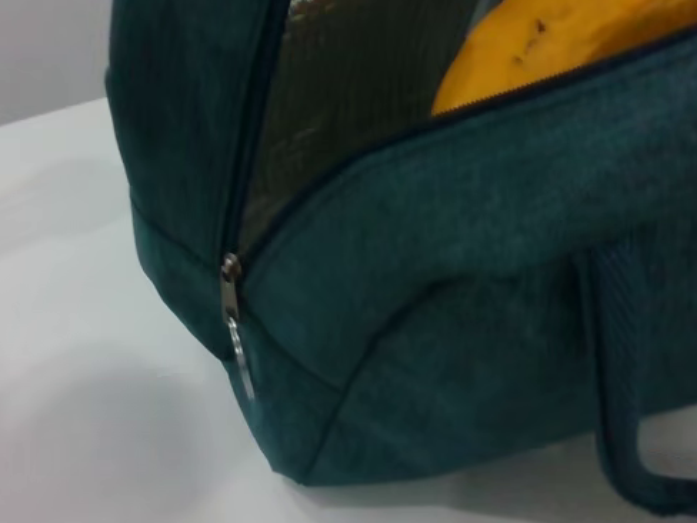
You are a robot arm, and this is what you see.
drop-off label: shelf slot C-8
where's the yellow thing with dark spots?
it's inside the open dark teal bag.
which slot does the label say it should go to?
slot C-8
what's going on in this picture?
a dark teal fabric bag with its zipper open sits on a white surface, with a yellow-orange item with dark spots showing inside.
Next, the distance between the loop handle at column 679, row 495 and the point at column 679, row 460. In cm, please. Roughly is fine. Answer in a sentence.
The estimated distance from the point at column 679, row 460 to the loop handle at column 679, row 495 is 7 centimeters.
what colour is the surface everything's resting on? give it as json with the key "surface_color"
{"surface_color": "white"}
